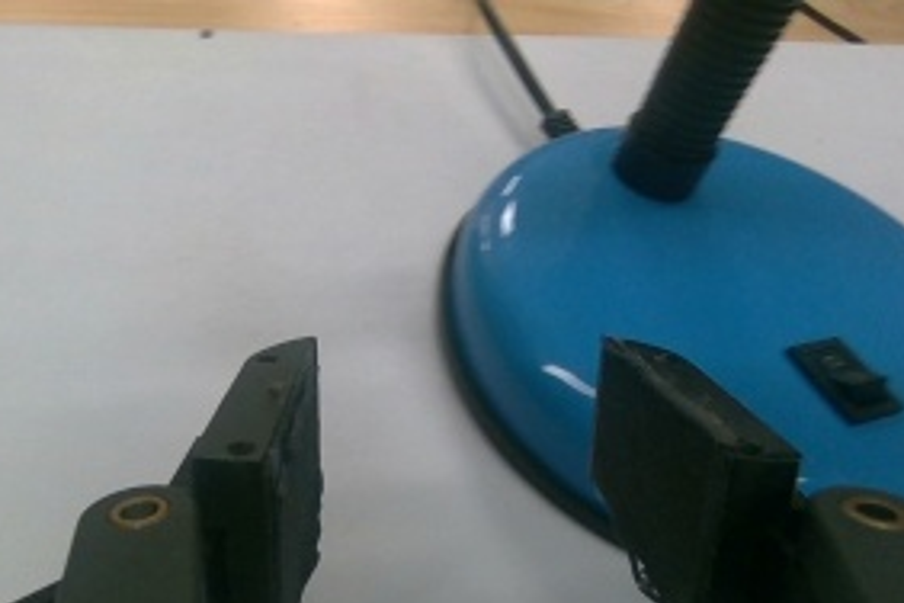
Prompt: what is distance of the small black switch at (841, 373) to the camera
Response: 146 mm.

